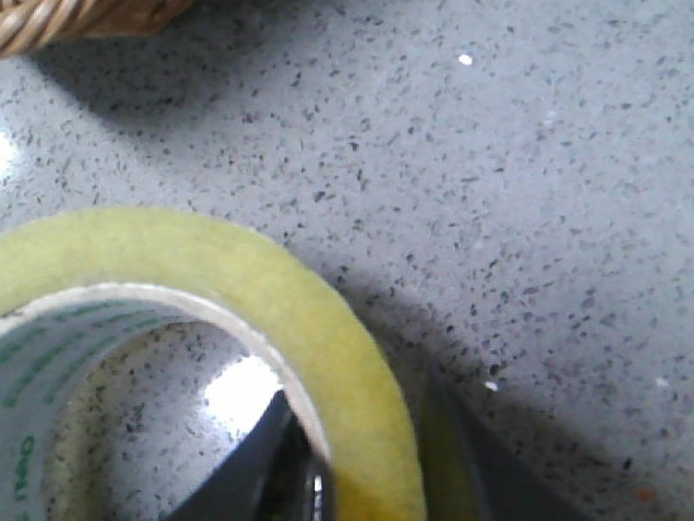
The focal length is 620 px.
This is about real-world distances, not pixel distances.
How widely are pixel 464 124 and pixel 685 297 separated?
74 mm

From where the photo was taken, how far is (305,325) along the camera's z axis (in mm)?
98

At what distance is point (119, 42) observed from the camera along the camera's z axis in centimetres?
19.9

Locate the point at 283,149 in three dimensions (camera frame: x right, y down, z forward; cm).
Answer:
(-1.9, -3.3, 18.4)

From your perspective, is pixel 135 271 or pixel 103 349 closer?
pixel 135 271

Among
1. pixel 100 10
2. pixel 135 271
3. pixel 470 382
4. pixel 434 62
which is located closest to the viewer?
pixel 135 271

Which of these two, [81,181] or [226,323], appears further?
[81,181]

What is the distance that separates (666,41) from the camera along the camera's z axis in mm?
175

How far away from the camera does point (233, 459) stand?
0.088 meters

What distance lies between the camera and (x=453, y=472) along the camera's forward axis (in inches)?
3.37

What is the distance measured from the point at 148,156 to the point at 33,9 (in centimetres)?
6.6

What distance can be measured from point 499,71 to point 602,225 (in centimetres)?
5.3

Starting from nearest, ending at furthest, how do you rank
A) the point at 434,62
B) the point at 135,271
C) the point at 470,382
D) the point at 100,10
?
the point at 135,271 → the point at 100,10 → the point at 470,382 → the point at 434,62

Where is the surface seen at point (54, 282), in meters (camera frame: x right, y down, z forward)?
(-0.045, 0.003, 0.097)

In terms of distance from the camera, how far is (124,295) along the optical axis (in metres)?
0.098

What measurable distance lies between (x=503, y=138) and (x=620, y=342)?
6.3 cm

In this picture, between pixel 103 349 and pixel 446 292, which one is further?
pixel 446 292

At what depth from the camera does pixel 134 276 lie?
0.318 ft

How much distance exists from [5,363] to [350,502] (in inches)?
2.51

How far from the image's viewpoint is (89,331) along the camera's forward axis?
0.120m

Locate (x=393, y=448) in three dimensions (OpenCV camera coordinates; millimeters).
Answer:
(7, 29, 95)

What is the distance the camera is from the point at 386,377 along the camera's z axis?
99 millimetres

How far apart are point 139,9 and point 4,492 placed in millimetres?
112
